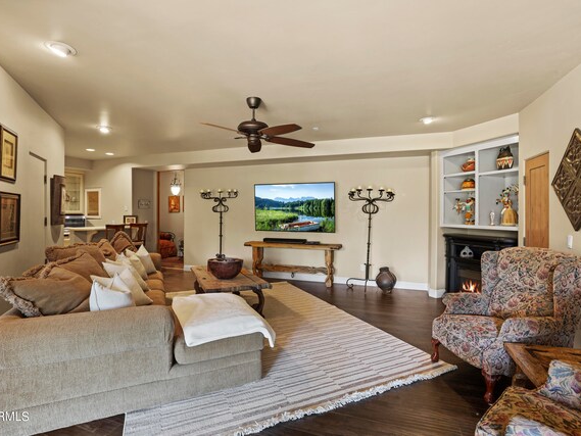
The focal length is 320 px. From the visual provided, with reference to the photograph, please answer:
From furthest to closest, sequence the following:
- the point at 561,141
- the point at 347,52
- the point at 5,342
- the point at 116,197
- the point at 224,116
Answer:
the point at 116,197 > the point at 224,116 > the point at 561,141 > the point at 347,52 > the point at 5,342

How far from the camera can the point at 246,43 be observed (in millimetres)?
2347

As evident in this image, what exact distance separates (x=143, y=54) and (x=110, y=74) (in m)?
0.57

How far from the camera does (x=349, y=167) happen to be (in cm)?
604

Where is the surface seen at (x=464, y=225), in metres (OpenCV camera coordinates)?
(2.62, 0.11, 4.88)

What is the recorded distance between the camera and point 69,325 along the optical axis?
1869 mm

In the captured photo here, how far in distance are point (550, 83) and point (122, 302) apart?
4.17 meters

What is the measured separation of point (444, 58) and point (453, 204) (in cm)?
320

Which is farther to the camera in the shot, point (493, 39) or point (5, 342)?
point (493, 39)

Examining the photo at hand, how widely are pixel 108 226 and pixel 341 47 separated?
19.5ft

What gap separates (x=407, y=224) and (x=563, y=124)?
3.00 m

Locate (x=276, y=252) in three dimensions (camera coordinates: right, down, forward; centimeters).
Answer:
(-30, 71, 655)

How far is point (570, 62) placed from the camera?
266cm

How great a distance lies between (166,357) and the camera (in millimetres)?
2088

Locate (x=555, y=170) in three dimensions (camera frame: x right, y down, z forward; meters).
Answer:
(2.50, -0.45, 3.07)

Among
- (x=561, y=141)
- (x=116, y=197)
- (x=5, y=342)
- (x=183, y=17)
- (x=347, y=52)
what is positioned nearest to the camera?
(x=5, y=342)

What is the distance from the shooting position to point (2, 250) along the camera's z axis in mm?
2747

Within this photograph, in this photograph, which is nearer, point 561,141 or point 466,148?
point 561,141

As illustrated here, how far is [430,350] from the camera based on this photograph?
3.10m

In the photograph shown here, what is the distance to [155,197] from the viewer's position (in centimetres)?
852

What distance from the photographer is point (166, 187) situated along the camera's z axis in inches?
399

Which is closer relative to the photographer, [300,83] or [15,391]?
[15,391]

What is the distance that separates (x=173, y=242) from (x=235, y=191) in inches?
154
